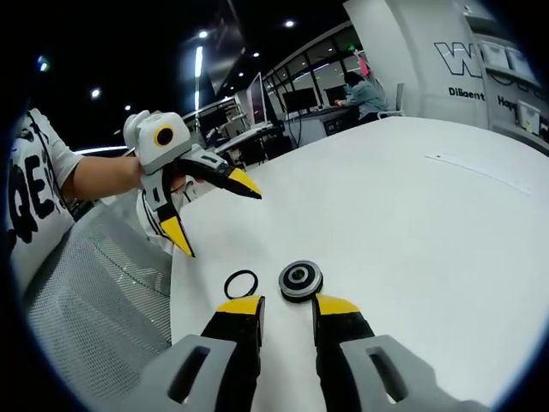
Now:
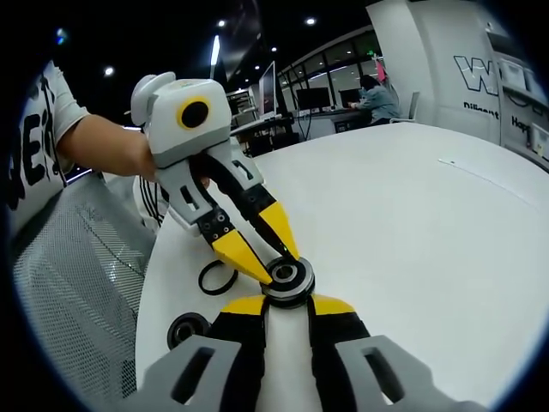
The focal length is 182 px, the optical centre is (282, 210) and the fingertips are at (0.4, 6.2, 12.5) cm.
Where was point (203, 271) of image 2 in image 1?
[228, 281]
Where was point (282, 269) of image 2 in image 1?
[296, 272]
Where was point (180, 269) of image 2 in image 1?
[203, 280]
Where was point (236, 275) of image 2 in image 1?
[256, 281]
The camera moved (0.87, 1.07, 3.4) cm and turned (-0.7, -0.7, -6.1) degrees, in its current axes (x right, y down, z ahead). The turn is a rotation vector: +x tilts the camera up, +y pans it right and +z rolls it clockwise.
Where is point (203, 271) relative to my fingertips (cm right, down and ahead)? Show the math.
Match in image 1: (228, 281)
Lens distortion: too large to triangulate
Depth by eye ≈ 17.0 cm
Right of the camera ≈ -8.3 cm
Down from the camera ≈ 6.4 cm
Offset = (right, down, depth) - fingertips = (-8.3, 6.4, 17.0) - (0.4, 6.2, 12.5) = (-8.7, 0.2, 4.5) cm
Between the fingers? no
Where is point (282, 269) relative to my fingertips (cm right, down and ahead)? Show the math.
Match in image 1: (296, 272)
Lens distortion: small
With the camera's turn undone = (296, 272) rotated by (0.7, 0.7, 6.1) degrees = (292, 271)
Shift in x = 292 - 282 = 10 px
Pixels from centre = 292 - 282 = 10 px
Depth = (focal length · move right - pixels from centre · move ahead) / shift = (182 · 0.87 - 10 · 3.4) / 10 = (158.34 - 34) / 10 = 124.34 / 10 = 12.4 cm
Right of the camera ≈ 0.0 cm
Down from the camera ≈ 4.2 cm
Offset = (right, down, depth) - fingertips = (0.0, 4.2, 12.4) - (0.4, 6.2, 12.5) = (-0.4, -2.0, -0.1) cm
Between the fingers? no
